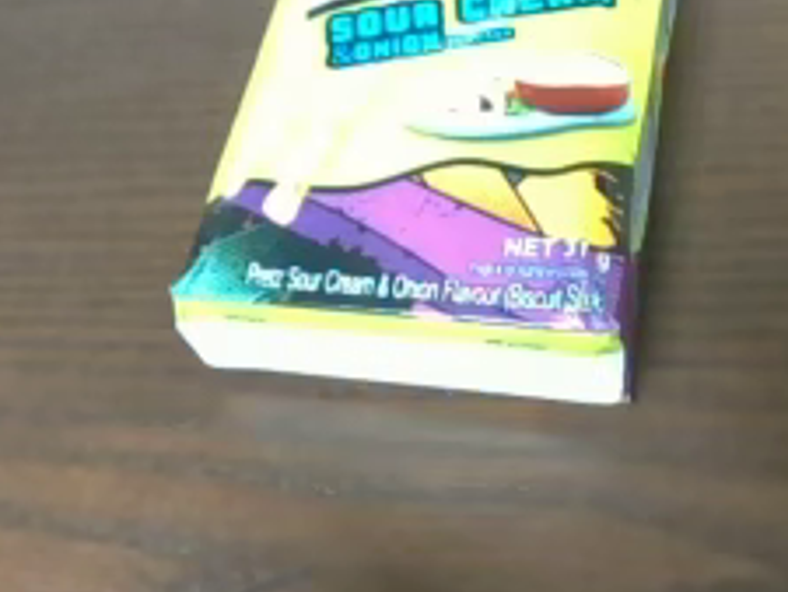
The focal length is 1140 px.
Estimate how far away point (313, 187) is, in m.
0.194
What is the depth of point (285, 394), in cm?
20.9
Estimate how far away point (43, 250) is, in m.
0.233
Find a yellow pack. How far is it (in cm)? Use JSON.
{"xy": [429, 204], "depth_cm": 18.9}
